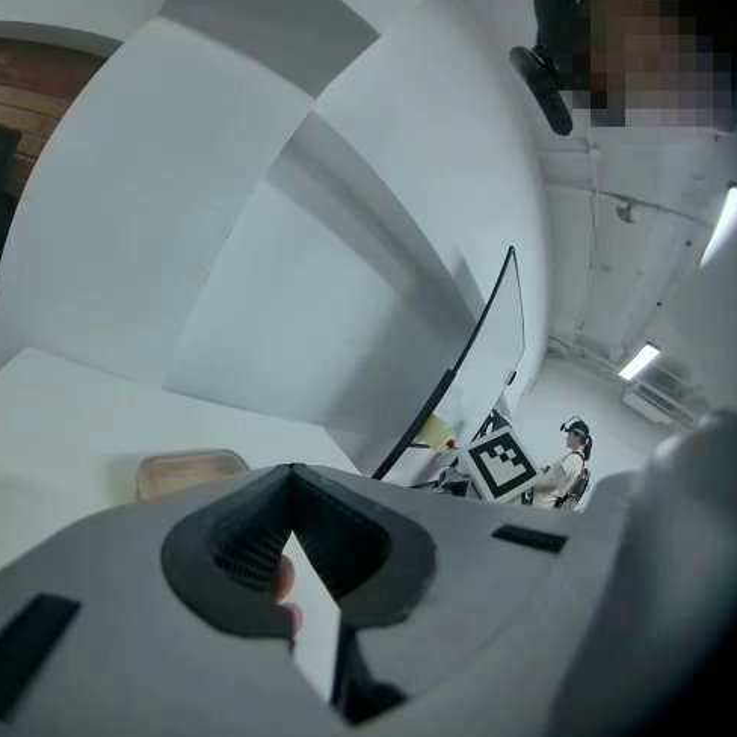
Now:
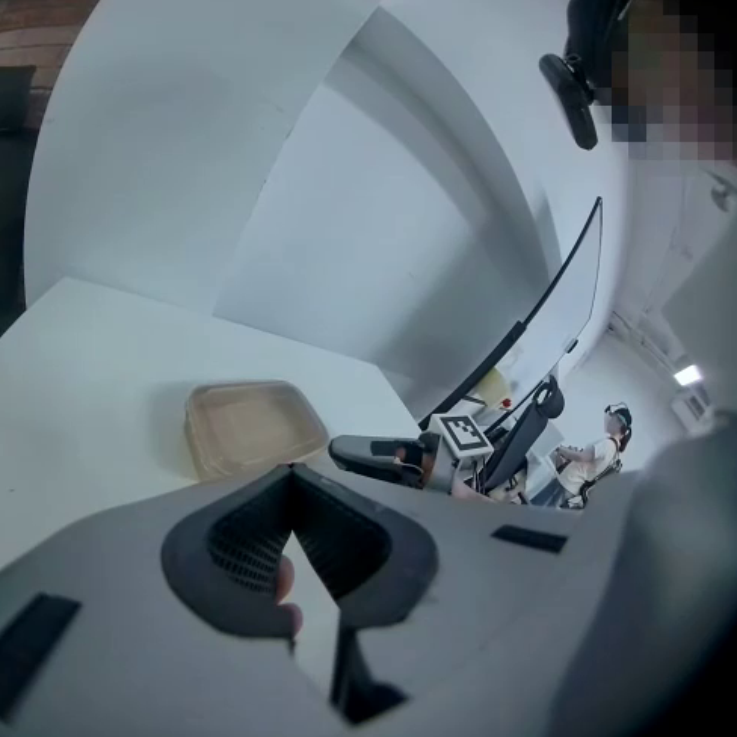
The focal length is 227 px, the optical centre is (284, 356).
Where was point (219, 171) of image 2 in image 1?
[170, 263]
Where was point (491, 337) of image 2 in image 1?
[430, 385]
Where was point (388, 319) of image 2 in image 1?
[329, 381]
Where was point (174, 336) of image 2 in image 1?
[126, 409]
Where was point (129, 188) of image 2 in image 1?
[91, 271]
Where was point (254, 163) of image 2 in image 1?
[200, 258]
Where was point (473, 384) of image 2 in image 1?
[416, 431]
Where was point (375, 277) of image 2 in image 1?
[313, 345]
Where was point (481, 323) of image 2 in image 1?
[417, 375]
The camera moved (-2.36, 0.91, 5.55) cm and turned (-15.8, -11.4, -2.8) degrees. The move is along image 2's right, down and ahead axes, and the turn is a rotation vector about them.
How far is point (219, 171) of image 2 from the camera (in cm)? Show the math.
In image 1: (170, 263)
Lens distortion: too large to triangulate
Depth: about 28.3 cm
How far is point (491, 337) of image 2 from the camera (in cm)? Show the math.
In image 1: (430, 385)
Lens distortion: too large to triangulate
Depth: about 101.4 cm
